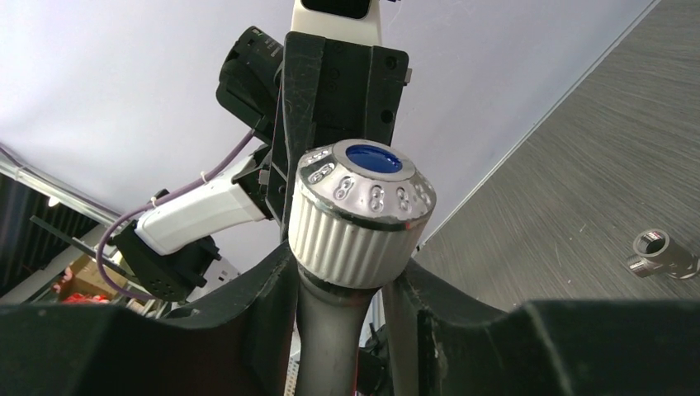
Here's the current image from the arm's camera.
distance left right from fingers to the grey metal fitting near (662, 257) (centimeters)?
Just about 25.6 centimeters right.
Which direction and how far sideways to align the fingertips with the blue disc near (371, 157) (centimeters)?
1.1 centimeters right.
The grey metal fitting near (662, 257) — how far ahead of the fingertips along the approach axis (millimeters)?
Looks like 64 millimeters.
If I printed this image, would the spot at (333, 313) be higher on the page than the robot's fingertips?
No.
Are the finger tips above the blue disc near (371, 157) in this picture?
No.
